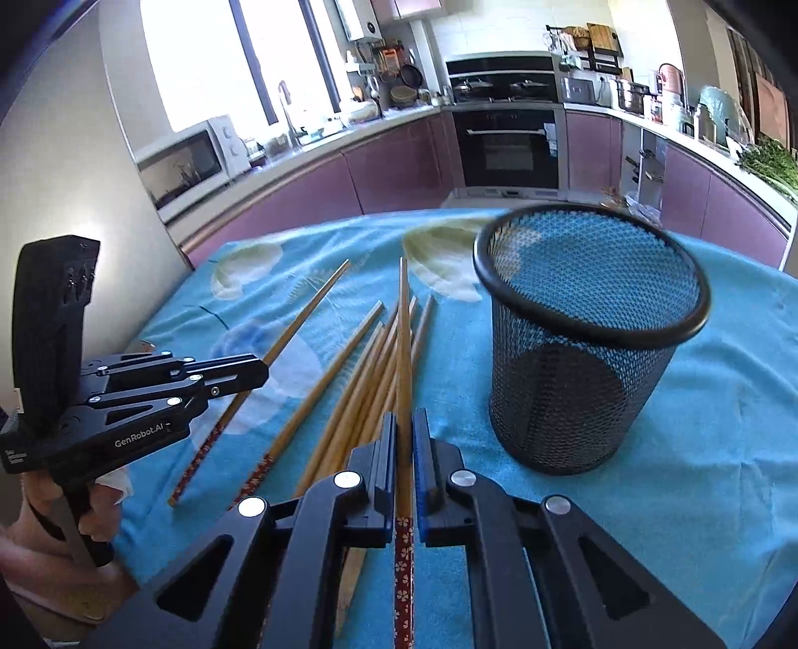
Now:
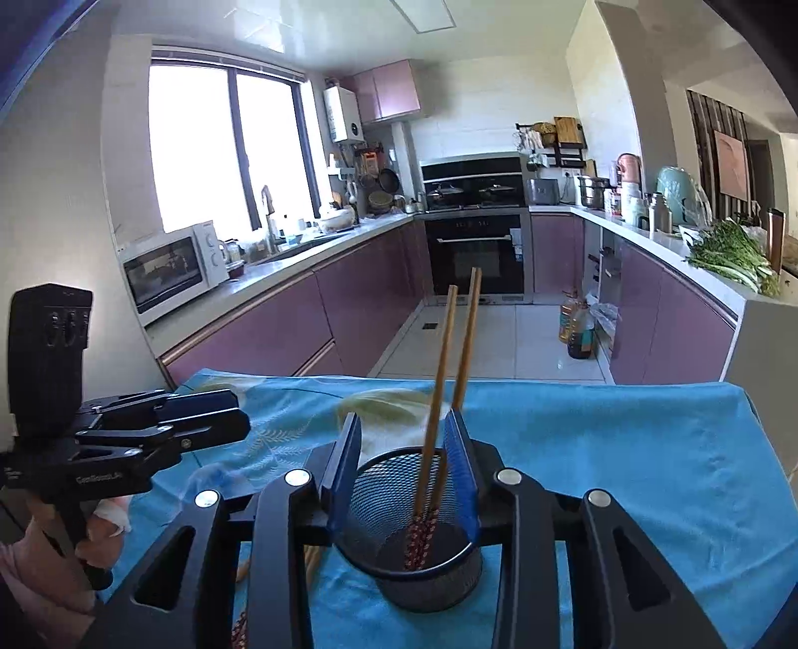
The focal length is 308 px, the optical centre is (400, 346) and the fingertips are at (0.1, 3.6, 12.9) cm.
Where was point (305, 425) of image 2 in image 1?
[363, 260]
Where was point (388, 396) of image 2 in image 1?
[463, 222]
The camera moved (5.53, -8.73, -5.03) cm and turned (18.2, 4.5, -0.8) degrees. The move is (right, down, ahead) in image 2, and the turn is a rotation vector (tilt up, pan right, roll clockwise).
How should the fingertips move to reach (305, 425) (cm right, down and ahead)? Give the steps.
Same point in image 1: (363, 260)
Lens distortion: too large to triangulate
Estimated depth ≈ 35.5 cm
Right of the camera ≈ -11.5 cm
Down from the camera ≈ 9.7 cm
Offset = (right, down, depth) - fingertips = (-11.5, 9.7, 35.5) - (0.1, 3.6, 12.9) = (-11.6, 6.1, 22.6) cm
Between the fingers? no
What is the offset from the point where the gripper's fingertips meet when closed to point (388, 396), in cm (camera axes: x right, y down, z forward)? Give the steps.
Same point in image 1: (463, 222)
Lens distortion: too large to triangulate
Estimated depth ≈ 36.8 cm
Right of the camera = (x - centre x) · depth / focal length = (388 - 400) · 36.8 / 308 = -1.4 cm
Down from the camera = (y - centre y) · depth / focal length = (396 - 346) · 36.8 / 308 = 6.0 cm
Offset = (right, down, depth) - fingertips = (-1.4, 6.0, 36.8) - (0.1, 3.6, 12.9) = (-1.5, 2.4, 23.9) cm
Between the fingers? no
